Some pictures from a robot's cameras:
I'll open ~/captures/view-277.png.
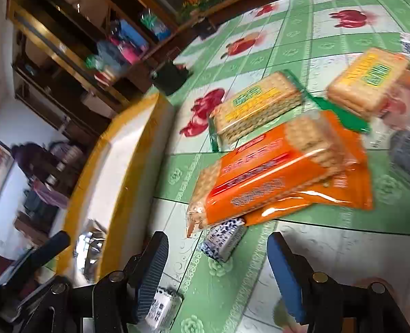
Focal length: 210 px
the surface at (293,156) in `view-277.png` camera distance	10.5 cm
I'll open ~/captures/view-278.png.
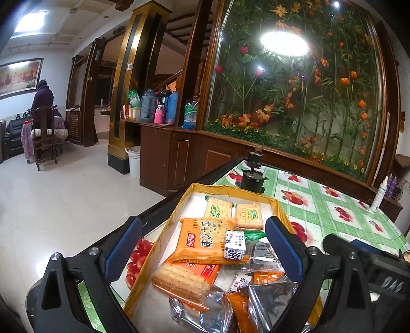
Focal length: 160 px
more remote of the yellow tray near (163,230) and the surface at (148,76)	The surface at (148,76)
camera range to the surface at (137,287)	11.1 cm
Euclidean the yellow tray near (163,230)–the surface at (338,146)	156.2 cm
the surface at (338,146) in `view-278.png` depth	103.2 cm
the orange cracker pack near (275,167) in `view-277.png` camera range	11.0 cm
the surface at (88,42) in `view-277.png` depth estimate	167.3 cm
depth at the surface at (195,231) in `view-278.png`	18.3 cm
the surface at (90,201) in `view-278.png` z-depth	128.1 cm
